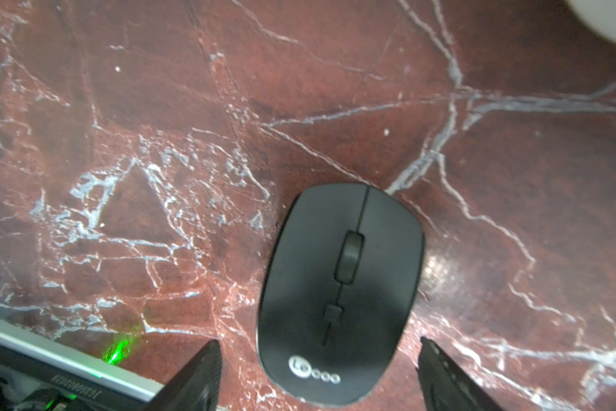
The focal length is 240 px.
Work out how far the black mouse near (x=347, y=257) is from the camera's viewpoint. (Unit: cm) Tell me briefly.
The black mouse near (x=347, y=257) appears at a camera distance of 8.5 cm.
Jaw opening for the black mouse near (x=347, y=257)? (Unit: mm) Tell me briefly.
Side to side, the width of the black mouse near (x=347, y=257) is about 55 mm.
